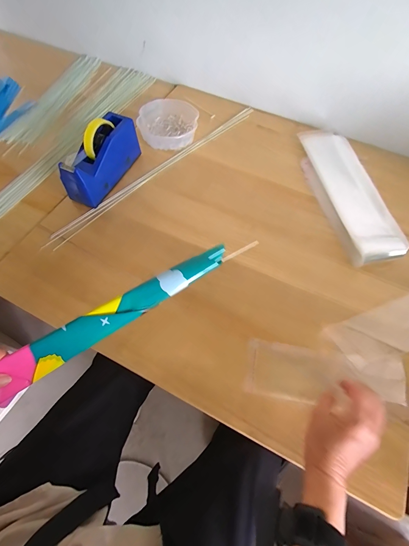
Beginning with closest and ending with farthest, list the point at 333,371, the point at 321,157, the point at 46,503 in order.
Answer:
the point at 46,503, the point at 333,371, the point at 321,157

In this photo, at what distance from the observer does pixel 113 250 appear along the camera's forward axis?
54.4 cm

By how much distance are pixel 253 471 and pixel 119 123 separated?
0.695 metres

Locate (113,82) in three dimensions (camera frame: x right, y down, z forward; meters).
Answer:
(-0.293, -0.609, 0.863)

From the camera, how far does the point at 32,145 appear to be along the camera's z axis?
2.357 feet

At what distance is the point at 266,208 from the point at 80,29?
113.5 centimetres

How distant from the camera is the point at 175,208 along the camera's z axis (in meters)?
0.587

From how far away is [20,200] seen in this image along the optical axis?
2.048 ft

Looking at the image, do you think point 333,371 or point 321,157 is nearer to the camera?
point 333,371

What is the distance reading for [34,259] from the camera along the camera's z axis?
54.6cm

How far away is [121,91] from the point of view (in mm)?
842

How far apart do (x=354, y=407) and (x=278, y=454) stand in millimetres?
139

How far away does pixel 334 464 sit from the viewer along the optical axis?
30.8cm

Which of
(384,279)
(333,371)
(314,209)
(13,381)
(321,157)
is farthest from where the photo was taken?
(321,157)

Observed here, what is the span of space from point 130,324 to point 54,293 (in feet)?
0.534

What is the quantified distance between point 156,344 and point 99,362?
0.111 meters

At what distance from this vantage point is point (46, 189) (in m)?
0.637

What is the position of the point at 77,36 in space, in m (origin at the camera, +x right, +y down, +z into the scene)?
(-0.512, -0.954, 1.089)

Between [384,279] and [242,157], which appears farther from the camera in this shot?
[242,157]

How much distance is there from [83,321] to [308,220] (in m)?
0.491

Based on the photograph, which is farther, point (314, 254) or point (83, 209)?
point (83, 209)

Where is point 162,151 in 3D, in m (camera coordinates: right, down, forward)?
(-0.109, -0.313, 0.692)

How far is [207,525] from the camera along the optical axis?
1.163 feet
